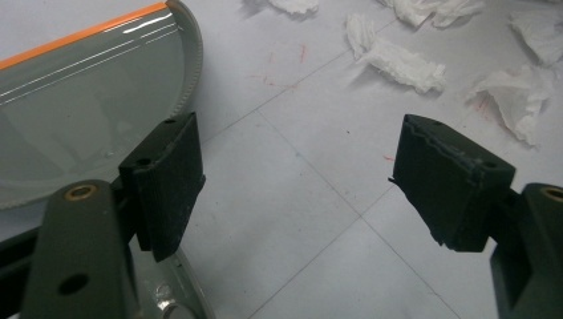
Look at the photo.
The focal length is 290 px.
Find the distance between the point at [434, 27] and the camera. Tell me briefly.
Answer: From the viewpoint of this photo, the point at [434, 27] is 8.9 inches away.
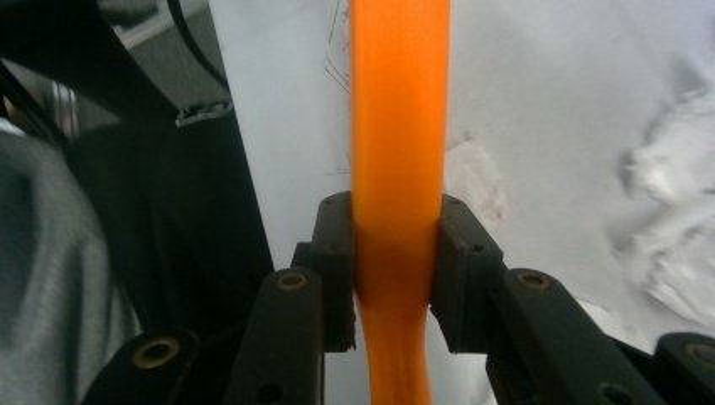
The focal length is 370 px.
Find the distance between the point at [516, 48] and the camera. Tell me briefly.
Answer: From the viewpoint of this photo, the point at [516, 48] is 6.9 inches away.
